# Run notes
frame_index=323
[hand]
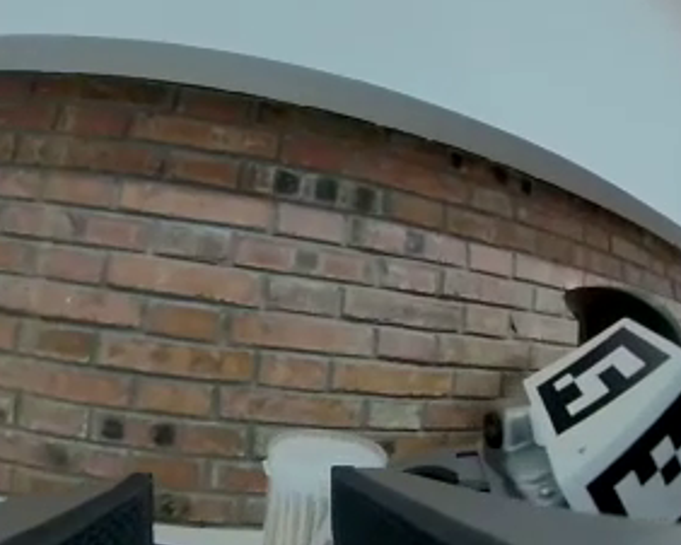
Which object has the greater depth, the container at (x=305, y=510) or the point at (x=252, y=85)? point at (x=252, y=85)
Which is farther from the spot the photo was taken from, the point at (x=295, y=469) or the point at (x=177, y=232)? point at (x=177, y=232)
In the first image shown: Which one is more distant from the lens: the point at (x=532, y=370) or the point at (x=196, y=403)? point at (x=532, y=370)
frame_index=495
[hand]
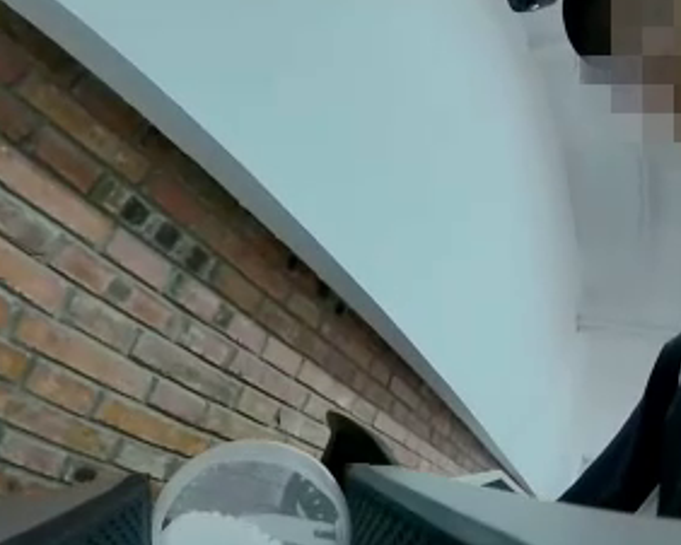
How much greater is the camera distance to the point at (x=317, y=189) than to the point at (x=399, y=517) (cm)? 52
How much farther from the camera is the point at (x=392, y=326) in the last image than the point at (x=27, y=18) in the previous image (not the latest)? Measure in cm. 51
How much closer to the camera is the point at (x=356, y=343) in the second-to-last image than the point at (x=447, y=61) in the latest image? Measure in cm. 33
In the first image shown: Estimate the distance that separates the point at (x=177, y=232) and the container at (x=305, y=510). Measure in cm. 46
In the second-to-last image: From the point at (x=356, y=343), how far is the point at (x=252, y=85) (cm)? 42
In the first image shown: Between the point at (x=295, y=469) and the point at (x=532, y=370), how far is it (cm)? 73
